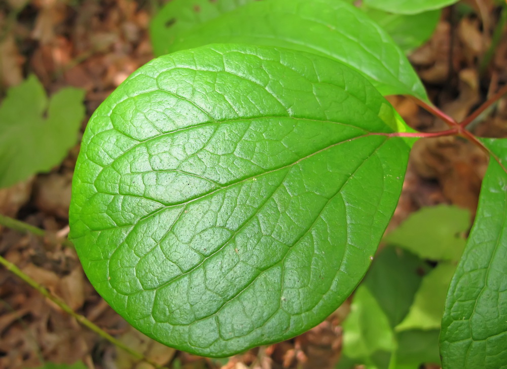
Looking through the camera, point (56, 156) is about 0.255 meters away.
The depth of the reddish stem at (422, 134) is 0.153 meters.
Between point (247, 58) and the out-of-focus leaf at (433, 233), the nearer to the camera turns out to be point (247, 58).
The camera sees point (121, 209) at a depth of 0.133 meters.
